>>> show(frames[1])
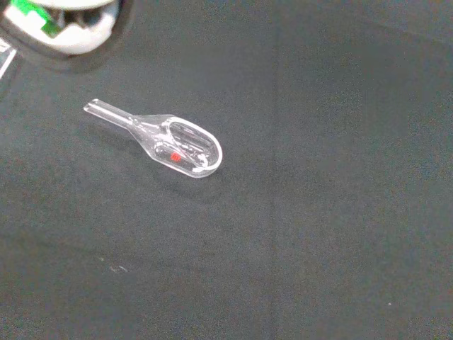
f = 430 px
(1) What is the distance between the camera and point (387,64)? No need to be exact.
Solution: 492 millimeters.
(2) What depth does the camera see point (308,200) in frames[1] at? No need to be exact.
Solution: 345 millimeters.
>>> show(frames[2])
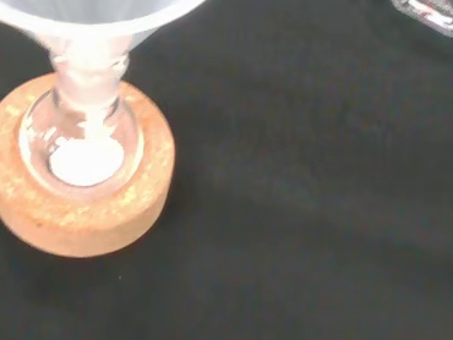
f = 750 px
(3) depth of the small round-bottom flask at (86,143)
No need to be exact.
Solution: 304 millimeters.
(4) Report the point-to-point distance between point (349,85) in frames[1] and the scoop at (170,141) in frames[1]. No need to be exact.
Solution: 222 millimeters.
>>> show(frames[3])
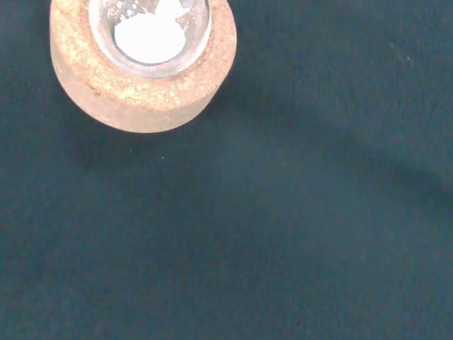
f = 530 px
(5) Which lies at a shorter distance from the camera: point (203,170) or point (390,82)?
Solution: Point (203,170).
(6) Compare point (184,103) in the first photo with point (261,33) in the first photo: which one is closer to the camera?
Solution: Point (184,103) in the first photo.
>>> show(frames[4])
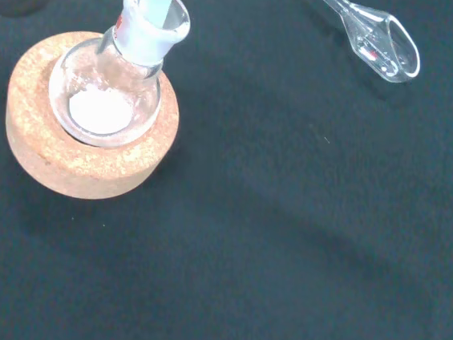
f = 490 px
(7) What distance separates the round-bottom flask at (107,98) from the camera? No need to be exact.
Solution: 211 millimeters.
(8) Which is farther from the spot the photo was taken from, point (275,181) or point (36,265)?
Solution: Point (275,181).
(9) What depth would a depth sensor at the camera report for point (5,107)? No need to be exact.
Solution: 242 millimeters.
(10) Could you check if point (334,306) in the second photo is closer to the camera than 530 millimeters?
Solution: Yes.
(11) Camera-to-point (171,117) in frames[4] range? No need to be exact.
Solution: 244 millimeters.
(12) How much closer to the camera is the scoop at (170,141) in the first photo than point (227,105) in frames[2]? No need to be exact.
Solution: 63 millimeters.
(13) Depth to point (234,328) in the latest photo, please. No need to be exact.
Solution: 251 millimeters.
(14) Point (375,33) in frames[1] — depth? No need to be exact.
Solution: 524 millimeters.
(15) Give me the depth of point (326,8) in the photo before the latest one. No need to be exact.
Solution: 297 millimeters.
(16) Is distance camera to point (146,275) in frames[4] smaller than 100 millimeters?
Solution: No.
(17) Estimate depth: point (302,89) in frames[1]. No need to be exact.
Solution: 424 millimeters.
